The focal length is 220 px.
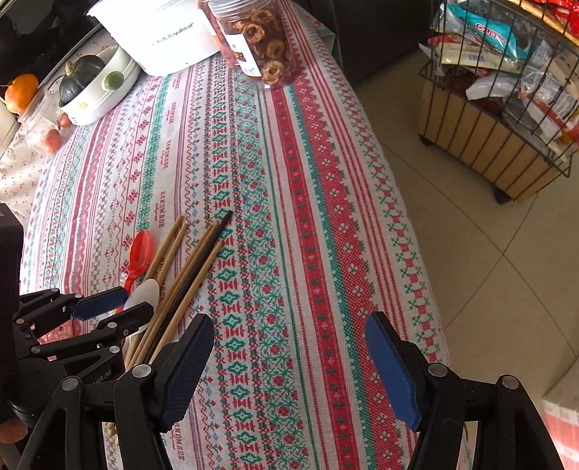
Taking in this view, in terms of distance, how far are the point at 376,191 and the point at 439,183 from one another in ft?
1.338

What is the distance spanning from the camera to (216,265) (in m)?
0.212

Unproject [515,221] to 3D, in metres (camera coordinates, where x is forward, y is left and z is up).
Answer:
(0.442, -0.512, 0.050)

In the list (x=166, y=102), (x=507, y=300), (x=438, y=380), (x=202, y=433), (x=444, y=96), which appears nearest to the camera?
(x=438, y=380)

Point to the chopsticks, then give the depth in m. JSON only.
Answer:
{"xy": [188, 267], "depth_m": 0.214}

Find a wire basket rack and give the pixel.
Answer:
(499, 90)

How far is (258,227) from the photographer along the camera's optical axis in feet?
0.698

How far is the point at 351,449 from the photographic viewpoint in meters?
0.139

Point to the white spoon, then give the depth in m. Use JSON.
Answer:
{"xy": [144, 293], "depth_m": 0.209}

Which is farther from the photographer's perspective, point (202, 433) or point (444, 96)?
point (444, 96)

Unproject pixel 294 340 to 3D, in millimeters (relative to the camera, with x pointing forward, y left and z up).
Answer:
(176, -3, -67)

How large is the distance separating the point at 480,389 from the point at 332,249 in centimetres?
13.7

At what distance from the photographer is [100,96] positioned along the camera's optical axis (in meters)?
0.304

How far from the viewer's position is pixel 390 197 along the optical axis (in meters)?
0.195

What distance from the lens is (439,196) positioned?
494mm

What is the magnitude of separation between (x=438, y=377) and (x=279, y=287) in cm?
13.4

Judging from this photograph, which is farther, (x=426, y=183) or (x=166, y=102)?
(x=426, y=183)

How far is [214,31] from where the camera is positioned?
233 mm

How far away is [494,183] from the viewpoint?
0.444m

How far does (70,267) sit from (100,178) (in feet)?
0.430
